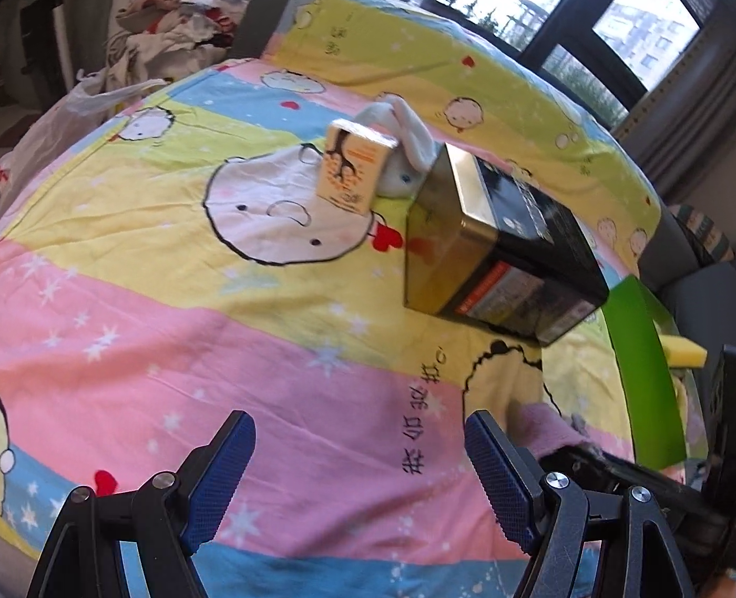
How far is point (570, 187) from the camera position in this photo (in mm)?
558

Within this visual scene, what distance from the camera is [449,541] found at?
14.1cm

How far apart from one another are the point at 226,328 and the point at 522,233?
194mm

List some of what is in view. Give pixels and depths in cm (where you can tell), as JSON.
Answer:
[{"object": "small orange carton", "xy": [354, 168], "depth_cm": 24.9}, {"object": "white plush bunny", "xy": [407, 141], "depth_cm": 25.5}, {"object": "plastic bag", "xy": [60, 125]}, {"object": "yellow sponge", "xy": [685, 354]}, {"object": "green bin", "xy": [643, 367]}, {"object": "sheet", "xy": [207, 346], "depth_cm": 16.4}]

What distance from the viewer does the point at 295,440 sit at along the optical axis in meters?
0.154

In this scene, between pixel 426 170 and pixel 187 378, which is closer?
pixel 187 378

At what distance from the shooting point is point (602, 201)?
0.565m

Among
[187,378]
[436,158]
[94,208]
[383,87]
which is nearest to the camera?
[187,378]

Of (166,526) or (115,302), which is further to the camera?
(115,302)

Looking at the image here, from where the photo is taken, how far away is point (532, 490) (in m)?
0.065

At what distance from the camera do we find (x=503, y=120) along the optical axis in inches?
20.17

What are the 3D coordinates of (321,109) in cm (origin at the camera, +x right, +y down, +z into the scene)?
(-6.0, -25.5, 37.7)

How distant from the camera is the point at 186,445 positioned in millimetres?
129

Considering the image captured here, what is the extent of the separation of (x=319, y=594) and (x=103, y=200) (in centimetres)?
29.6

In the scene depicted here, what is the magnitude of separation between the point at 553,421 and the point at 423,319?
12.1 centimetres

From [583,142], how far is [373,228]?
596mm

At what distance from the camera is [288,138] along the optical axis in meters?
0.308

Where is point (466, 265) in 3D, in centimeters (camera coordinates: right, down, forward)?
(6.2, -2.2, 19.7)
